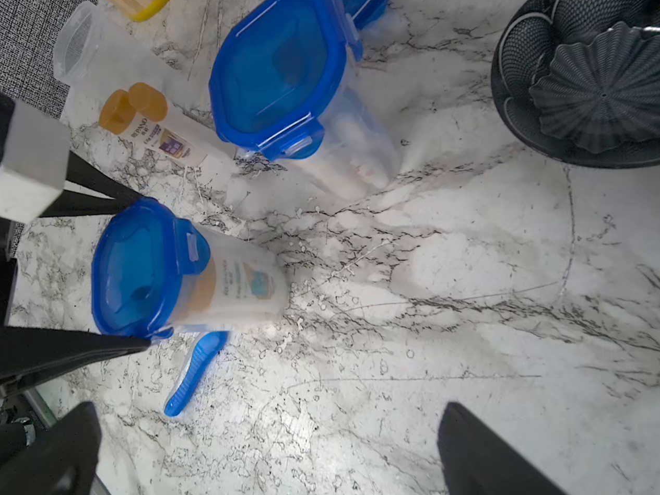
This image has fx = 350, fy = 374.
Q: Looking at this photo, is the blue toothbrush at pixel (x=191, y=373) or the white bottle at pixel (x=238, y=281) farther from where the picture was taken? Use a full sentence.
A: Of the blue toothbrush at pixel (x=191, y=373) and the white bottle at pixel (x=238, y=281), the one farther from the camera is the blue toothbrush.
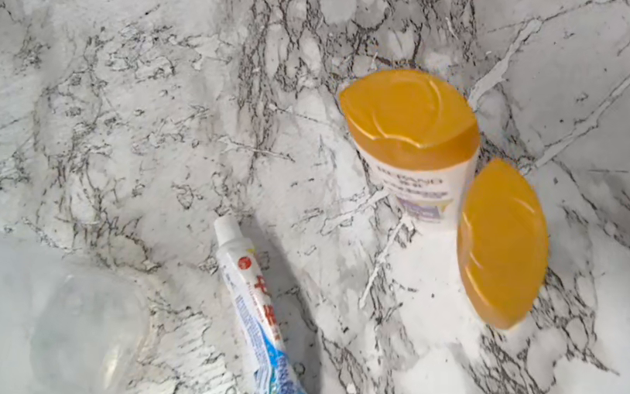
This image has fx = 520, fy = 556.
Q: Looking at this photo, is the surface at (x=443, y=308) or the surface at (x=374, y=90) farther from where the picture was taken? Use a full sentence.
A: Of the surface at (x=443, y=308) and the surface at (x=374, y=90), the one farther from the camera is the surface at (x=443, y=308).
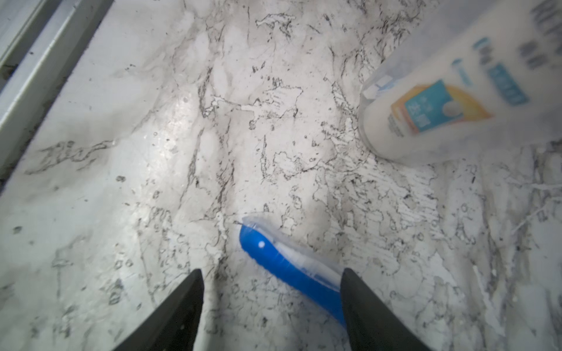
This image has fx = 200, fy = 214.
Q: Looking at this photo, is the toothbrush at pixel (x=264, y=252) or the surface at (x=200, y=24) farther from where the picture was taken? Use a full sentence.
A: Of the toothbrush at pixel (x=264, y=252) and the surface at (x=200, y=24), the one farther from the camera is the surface at (x=200, y=24).
